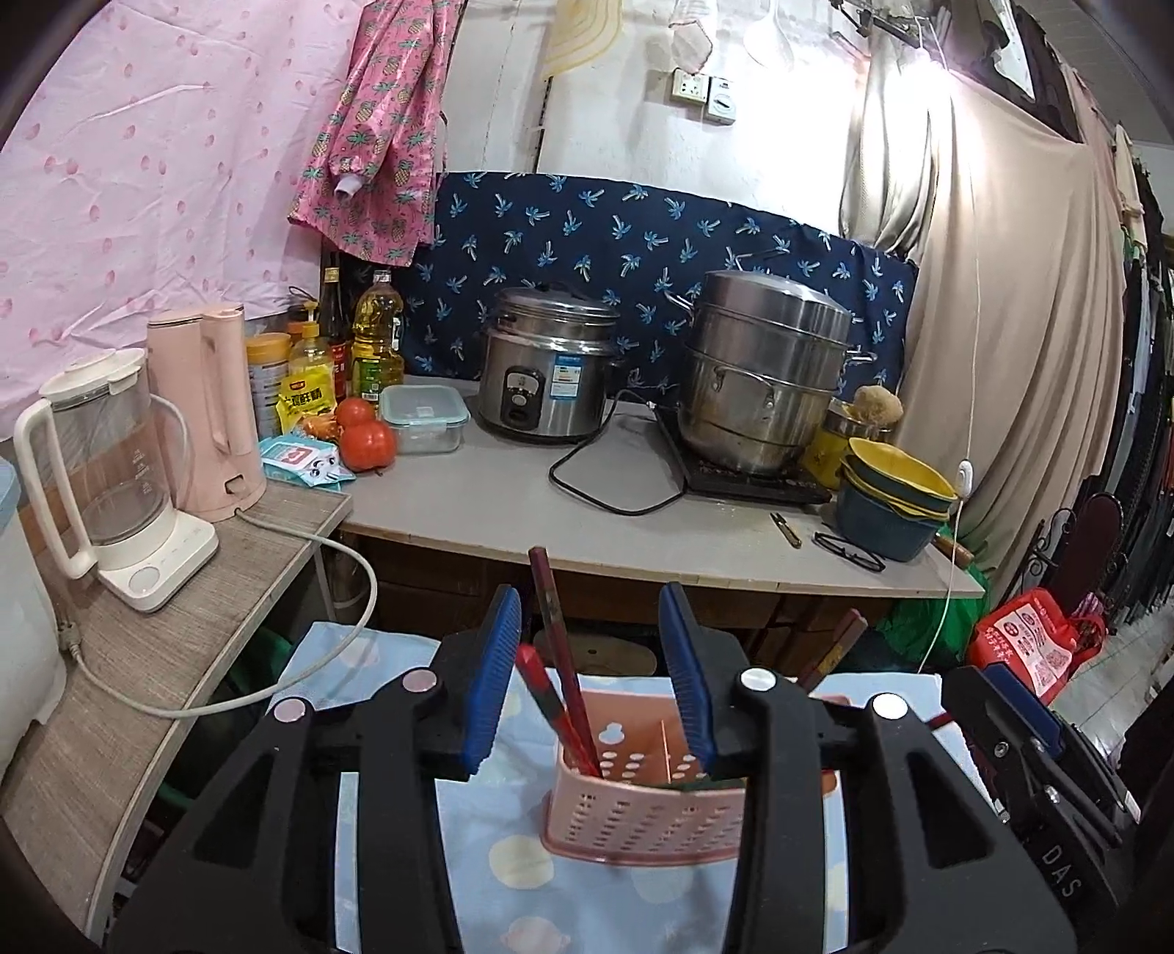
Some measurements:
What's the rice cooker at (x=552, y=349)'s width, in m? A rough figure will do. About 0.21 m.
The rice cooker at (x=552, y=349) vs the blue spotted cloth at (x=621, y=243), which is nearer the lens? The rice cooker.
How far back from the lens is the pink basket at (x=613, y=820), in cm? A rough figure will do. About 21 cm.
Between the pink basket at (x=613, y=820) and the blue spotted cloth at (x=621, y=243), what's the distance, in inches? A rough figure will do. About 39 in.
